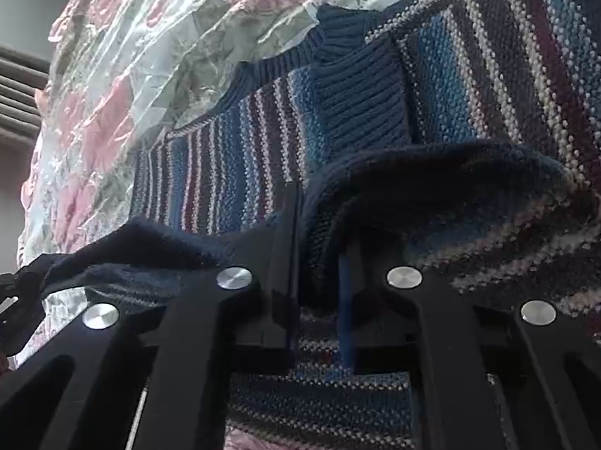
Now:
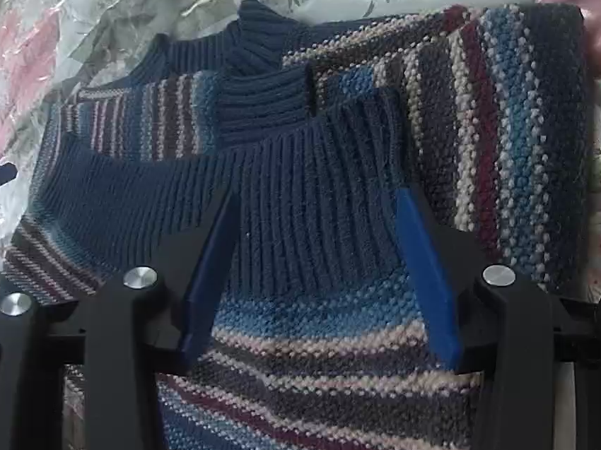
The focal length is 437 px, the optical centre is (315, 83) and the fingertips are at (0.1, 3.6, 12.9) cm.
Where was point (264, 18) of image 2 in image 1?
[340, 14]
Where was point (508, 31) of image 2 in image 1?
out of view
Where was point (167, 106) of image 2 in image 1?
[266, 109]
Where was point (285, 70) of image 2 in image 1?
[370, 42]
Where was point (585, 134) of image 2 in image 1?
out of view
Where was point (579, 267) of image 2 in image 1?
out of view
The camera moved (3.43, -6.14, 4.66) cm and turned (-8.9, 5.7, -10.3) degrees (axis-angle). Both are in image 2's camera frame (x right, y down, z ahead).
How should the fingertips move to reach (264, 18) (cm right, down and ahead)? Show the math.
Match in image 1: (340, 14)
Lens distortion: small
With the camera's turn undone = (340, 14) rotated by (8.9, -5.7, 10.3) degrees = (315, -55)
Disparity in y = -55 − 18 = -73 px
Pixels from centre = -55 − 83 = -138 px
Depth = (focal length × move down − pixels from centre × move ahead) ÷ disparity = (437 × (-6.14) − (-138) × 4.66) ÷ (-73) = (-2683.18 − (-643.08)) ÷ (-73) = -2040.1 ÷ (-73) = 27.9 cm
Right of the camera = (x − centre x) × depth ÷ focal length = (264 − 315) × 27.9 ÷ 437 = -3.3 cm
Down from the camera = (y − centre y) × depth ÷ focal length = (18 − 83) × 27.9 ÷ 437 = -4.1 cm
Offset = (right, down, depth) − fingertips = (-3.3, -4.1, 27.9) − (0.1, 3.6, 12.9) = (-3.4, -7.7, 15.0) cm
Between the fingers? no
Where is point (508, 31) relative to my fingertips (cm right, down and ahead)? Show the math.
Match in image 1: out of view, so can't triangulate
Depth ≈ 15.3 cm
Right of the camera ≈ 7.3 cm
Down from the camera ≈ -2.0 cm
Offset = (right, down, depth) − fingertips = (7.3, -2.0, 15.3) − (0.1, 3.6, 12.9) = (7.2, -5.6, 2.4) cm
Between the fingers? no
